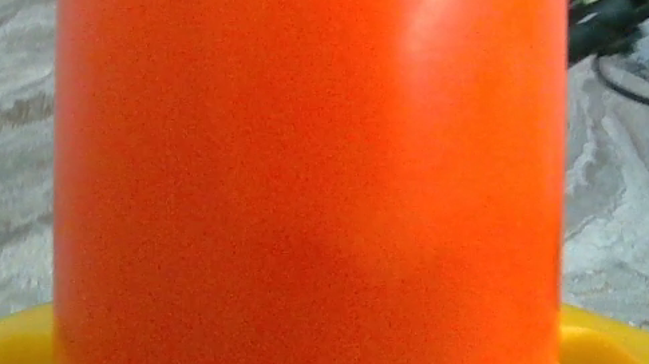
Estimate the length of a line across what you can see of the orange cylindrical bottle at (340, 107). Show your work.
True size: about 5.3 cm
Endpoints: (56, 107), (564, 107)
Size in the image = 564 - 56 = 508 px
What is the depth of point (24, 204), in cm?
34.0
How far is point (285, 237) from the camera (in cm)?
4.4
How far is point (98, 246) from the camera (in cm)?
4.9
